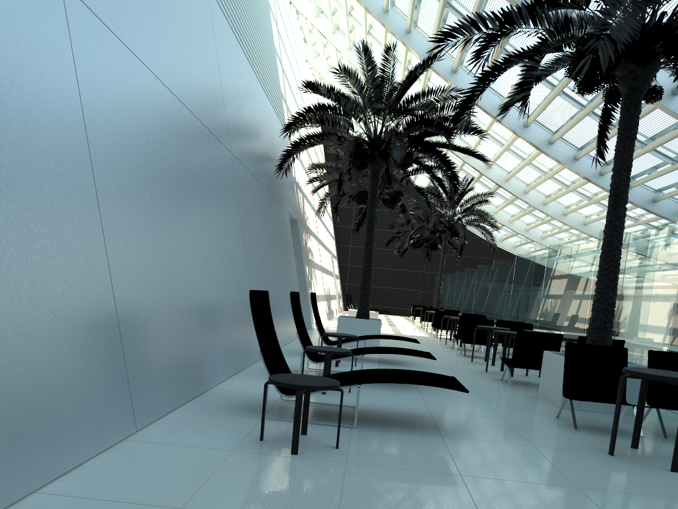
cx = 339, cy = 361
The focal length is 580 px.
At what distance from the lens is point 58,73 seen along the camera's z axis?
3.89 meters

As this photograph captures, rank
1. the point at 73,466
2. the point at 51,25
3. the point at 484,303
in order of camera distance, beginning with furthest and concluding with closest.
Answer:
the point at 484,303
the point at 51,25
the point at 73,466

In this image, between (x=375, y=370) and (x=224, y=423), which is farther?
(x=375, y=370)

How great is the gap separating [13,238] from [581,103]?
16.1m

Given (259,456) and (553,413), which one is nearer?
(259,456)

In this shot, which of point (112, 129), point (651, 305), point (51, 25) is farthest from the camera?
point (651, 305)

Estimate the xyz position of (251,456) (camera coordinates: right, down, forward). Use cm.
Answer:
(-62, 67, 409)

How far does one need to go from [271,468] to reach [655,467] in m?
3.25

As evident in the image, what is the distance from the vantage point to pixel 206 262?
273 inches

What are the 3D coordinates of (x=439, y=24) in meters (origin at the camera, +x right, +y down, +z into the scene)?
(2.85, -9.59, 16.41)

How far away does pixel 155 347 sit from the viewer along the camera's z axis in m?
5.00

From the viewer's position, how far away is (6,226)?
312 cm

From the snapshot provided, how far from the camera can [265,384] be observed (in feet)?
14.6

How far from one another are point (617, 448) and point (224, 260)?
5.27 meters

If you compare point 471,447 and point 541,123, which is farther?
point 541,123

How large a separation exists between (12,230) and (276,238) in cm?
965

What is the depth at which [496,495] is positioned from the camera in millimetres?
3736

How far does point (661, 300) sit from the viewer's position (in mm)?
8498

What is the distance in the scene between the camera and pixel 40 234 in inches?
135

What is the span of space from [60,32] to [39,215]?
151 cm

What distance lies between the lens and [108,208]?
4.40 m

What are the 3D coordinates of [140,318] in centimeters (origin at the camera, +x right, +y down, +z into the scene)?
(-164, -36, 476)

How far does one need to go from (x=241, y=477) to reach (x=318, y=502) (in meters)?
0.59
